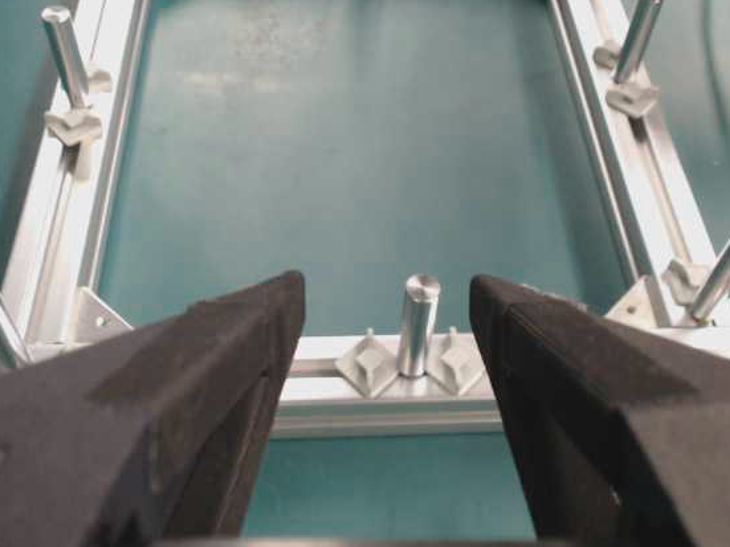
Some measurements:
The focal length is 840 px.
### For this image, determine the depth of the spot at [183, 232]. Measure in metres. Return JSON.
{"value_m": 0.403}

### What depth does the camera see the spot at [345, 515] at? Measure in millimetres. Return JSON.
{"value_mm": 322}

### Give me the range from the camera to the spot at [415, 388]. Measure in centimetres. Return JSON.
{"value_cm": 32.6}

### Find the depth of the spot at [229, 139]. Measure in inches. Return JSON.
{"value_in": 17.4}

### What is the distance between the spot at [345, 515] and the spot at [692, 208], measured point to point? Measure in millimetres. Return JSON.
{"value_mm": 212}

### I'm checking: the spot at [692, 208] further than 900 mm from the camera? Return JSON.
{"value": false}

